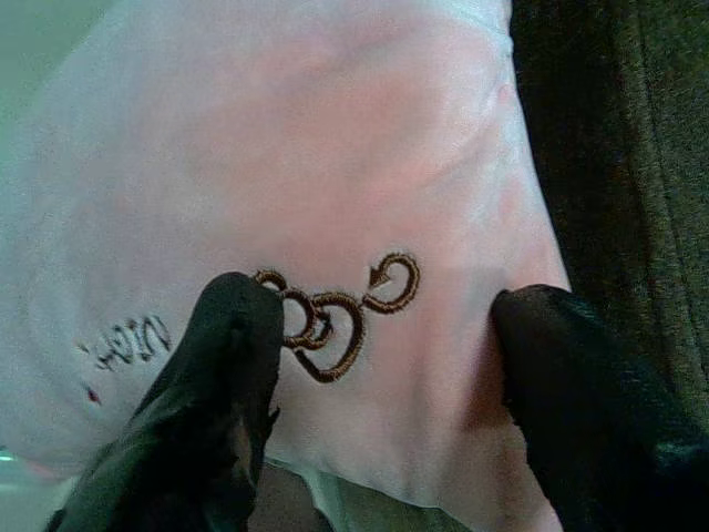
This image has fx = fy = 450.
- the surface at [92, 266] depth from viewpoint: 16.0 cm
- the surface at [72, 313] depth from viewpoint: 17.0 cm
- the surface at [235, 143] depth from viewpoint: 12.6 cm
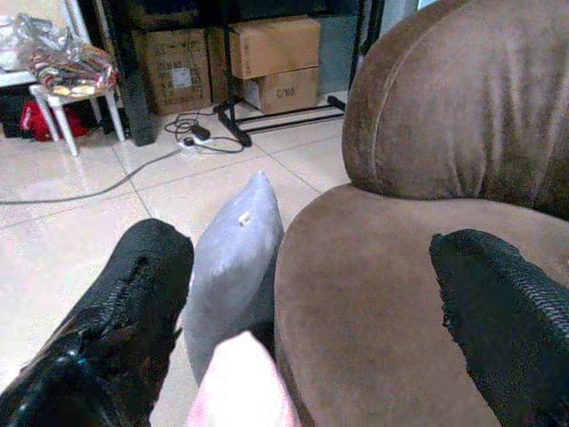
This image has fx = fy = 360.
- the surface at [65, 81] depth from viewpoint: 139.4 cm
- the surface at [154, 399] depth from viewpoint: 7.2 cm
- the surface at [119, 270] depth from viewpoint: 7.2 cm
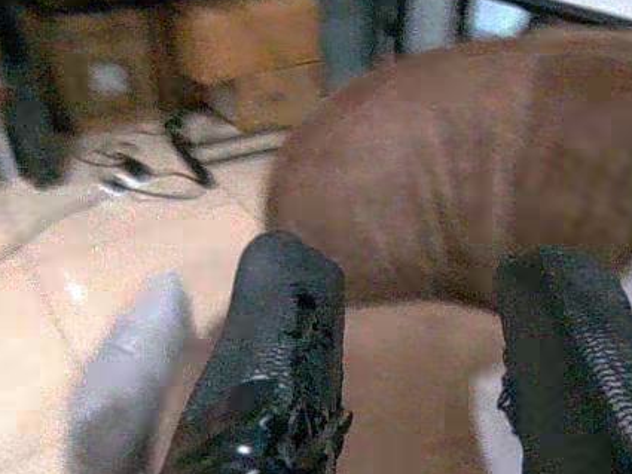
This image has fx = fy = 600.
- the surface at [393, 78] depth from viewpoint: 78.4 cm
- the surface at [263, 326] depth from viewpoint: 7.2 cm
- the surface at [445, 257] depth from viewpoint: 80.4 cm
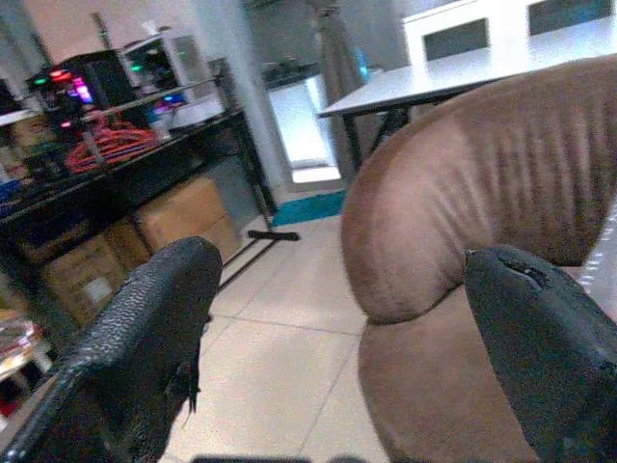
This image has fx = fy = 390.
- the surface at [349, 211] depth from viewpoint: 78.3 cm
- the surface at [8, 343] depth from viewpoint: 129.4 cm
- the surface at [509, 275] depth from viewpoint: 8.3 cm
